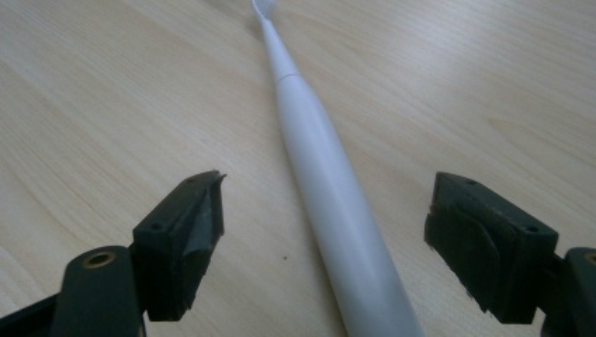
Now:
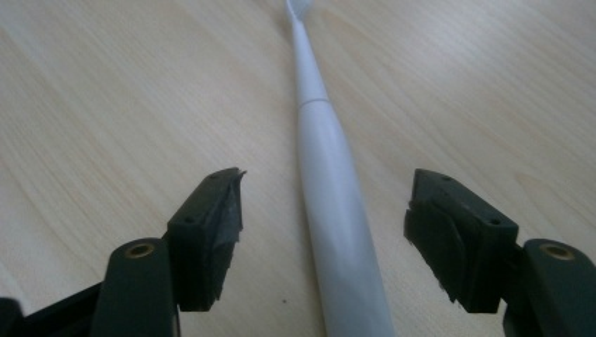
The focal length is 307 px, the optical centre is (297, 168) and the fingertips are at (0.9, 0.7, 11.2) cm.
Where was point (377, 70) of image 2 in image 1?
[353, 58]
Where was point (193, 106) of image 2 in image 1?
[180, 102]
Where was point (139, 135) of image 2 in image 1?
[134, 132]
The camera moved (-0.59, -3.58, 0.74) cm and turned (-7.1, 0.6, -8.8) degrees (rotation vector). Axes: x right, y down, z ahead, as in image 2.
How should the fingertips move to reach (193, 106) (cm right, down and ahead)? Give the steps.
Match in image 1: (180, 102)
Lens distortion: small
Corrected for the turn = (180, 102) rotated by (7.1, -0.6, 8.8) degrees = (187, 42)
Shift in y = 42 - 106 = -64 px
Pixels from centre = 42 - 168 = -126 px
Depth = (focal length * move down - pixels from centre * move ahead) / shift = (307 * (-3.58) - (-126) * 0.74) / (-64) = (-1099.06 - (-93.24)) / (-64) = -1005.82 / (-64) = 15.7 cm
Right of the camera = (x - centre x) * depth / focal length = (193 - 297) * 15.7 / 307 = -5.3 cm
Down from the camera = (y - centre y) * depth / focal length = (106 - 168) * 15.7 / 307 = -3.2 cm
From the fingertips = (right, down, depth) - fingertips = (-5.3, -3.2, 15.7) - (0.9, 0.7, 11.2) = (-6.2, -3.9, 4.5) cm
Would closing now pinch that exact spot? no
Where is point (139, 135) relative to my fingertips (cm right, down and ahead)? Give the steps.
Match in image 1: (134, 132)
Lens distortion: small
Corrected for the turn = (134, 132) rotated by (7.1, -0.6, 8.8) degrees = (136, 67)
Shift in y = 67 - 135 = -68 px
Pixels from centre = 67 - 168 = -101 px
Depth = (focal length * move down - pixels from centre * move ahead) / shift = (307 * (-3.58) - (-101) * 0.74) / (-68) = (-1099.06 - (-74.74)) / (-68) = -1024.32 / (-68) = 15.1 cm
Right of the camera = (x - centre x) * depth / focal length = (139 - 297) * 15.1 / 307 = -7.8 cm
Down from the camera = (y - centre y) * depth / focal length = (135 - 168) * 15.1 / 307 = -1.6 cm
From the fingertips = (right, down, depth) - fingertips = (-7.8, -1.6, 15.1) - (0.9, 0.7, 11.2) = (-8.7, -2.3, 3.9) cm
Would closing now pinch that exact spot? no
